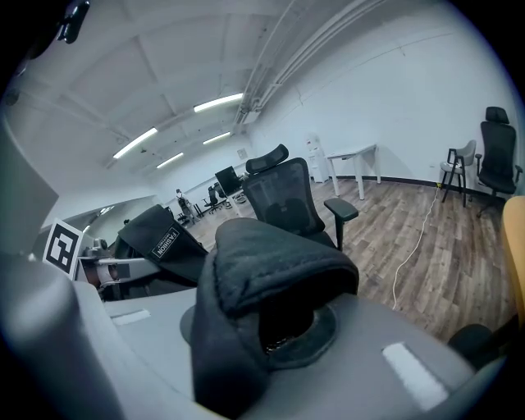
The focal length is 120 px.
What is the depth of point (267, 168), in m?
0.935
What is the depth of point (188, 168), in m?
4.971
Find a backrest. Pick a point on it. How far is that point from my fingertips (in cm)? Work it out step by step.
Where the fingertips would meet: pixel (255, 270), depth ≈ 10.7 cm
Backrest: pixel (277, 193), depth ≈ 90.6 cm
Ahead = object depth − fingertip depth = 90.6 − 10.7 = 79.9 cm
Right of the fingertips ≈ 11.6 cm
Down from the fingertips ≈ -19.2 cm
Straight-line distance = √(ahead² + right² + down²) = √(79.9² + 11.6² + (-19.2)²) = 83.0 cm
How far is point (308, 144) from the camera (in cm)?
289.8
